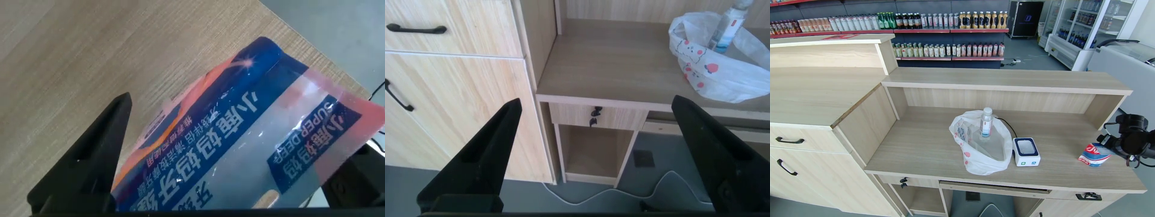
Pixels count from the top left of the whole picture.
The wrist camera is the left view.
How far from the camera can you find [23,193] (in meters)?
0.226

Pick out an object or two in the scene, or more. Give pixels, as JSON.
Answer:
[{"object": "pouch", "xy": [252, 138]}]

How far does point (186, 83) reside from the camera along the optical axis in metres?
0.230

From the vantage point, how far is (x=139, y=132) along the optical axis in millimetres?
229

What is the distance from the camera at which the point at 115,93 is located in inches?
9.04
